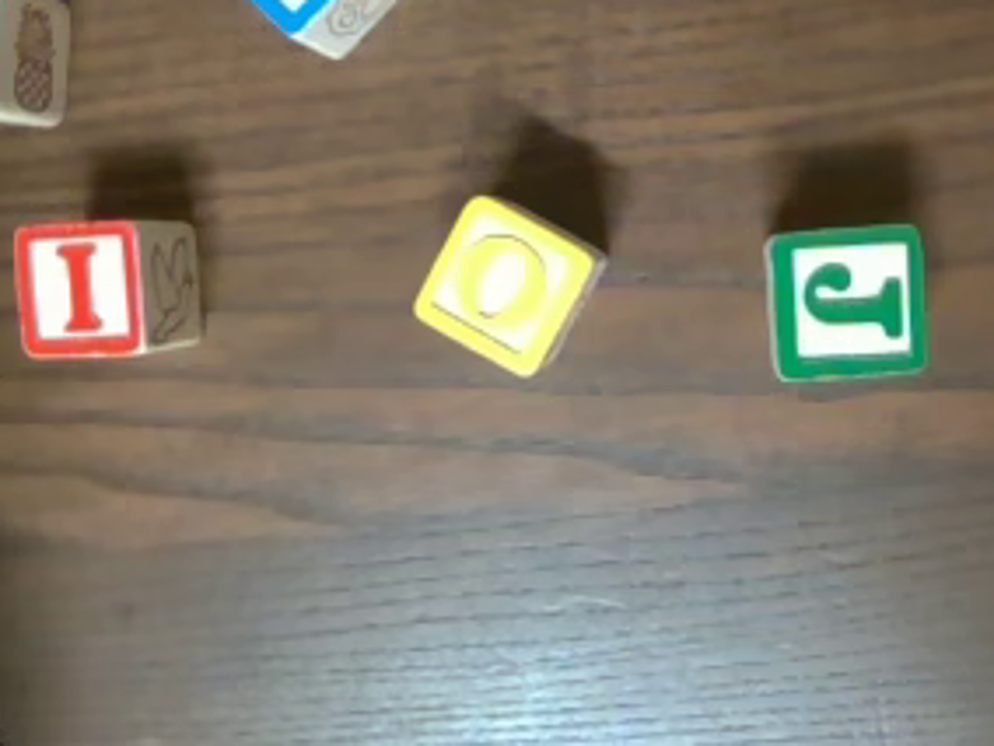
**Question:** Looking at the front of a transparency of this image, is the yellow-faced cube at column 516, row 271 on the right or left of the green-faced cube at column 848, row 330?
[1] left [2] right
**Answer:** 1

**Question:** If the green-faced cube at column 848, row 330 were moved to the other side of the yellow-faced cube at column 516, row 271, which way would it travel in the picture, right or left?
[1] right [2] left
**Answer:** 2

